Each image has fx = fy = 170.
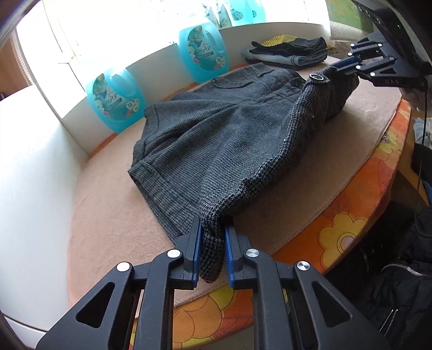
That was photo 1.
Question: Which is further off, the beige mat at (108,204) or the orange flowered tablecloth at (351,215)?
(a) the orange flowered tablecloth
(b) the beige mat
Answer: (b) the beige mat

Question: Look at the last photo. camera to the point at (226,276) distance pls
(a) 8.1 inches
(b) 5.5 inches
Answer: (b) 5.5 inches

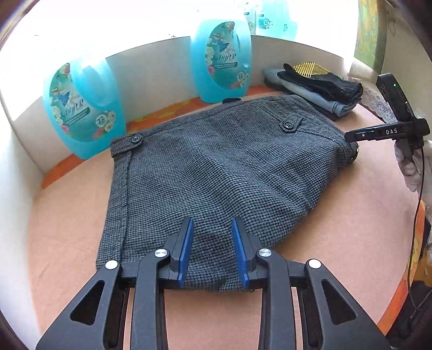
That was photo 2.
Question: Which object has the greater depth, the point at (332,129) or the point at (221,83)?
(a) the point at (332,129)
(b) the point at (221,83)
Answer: (b) the point at (221,83)

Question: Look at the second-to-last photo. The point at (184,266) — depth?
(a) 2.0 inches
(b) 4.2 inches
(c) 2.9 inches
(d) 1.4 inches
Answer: (c) 2.9 inches

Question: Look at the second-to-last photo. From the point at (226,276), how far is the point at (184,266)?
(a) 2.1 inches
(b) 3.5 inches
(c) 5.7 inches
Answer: (b) 3.5 inches

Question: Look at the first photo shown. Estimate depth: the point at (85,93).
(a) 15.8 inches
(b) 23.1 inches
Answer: (a) 15.8 inches

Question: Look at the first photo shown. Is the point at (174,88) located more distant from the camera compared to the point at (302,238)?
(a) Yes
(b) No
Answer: (a) Yes

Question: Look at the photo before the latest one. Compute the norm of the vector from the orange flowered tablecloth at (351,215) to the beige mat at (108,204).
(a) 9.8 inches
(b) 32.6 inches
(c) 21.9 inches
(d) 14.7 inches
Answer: (d) 14.7 inches

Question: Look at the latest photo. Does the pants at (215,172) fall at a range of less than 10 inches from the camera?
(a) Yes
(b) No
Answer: (a) Yes

